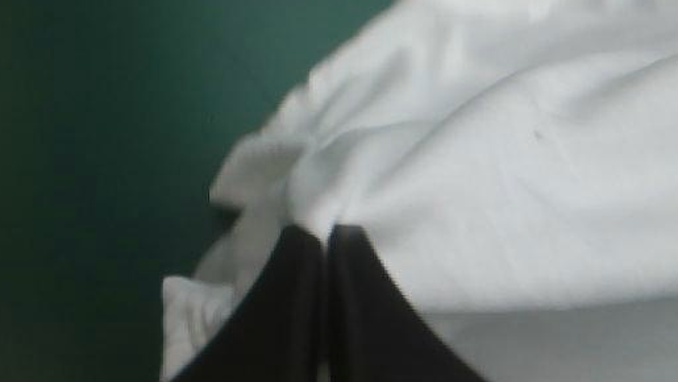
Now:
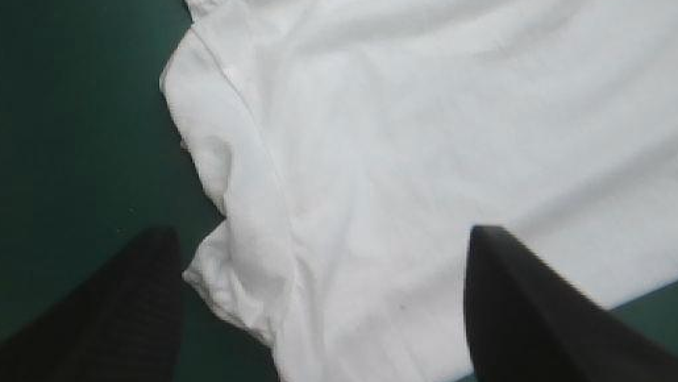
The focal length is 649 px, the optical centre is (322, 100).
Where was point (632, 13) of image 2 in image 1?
out of view
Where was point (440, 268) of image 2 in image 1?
out of view
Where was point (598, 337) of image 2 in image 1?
on the gripper
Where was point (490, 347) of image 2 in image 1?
on the gripper
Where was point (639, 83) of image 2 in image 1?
out of view
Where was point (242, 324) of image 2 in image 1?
out of view
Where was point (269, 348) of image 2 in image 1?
out of view
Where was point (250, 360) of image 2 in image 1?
out of view
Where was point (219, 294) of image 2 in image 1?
out of view
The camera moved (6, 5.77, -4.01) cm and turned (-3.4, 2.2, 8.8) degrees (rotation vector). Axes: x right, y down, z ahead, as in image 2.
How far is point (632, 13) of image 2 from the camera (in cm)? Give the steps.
Same point in image 1: out of view, so can't triangulate
Depth by eye ~ 43.9 cm
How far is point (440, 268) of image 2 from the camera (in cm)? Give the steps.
Same point in image 1: out of view, so can't triangulate
Depth by eye ~ 37.9 cm
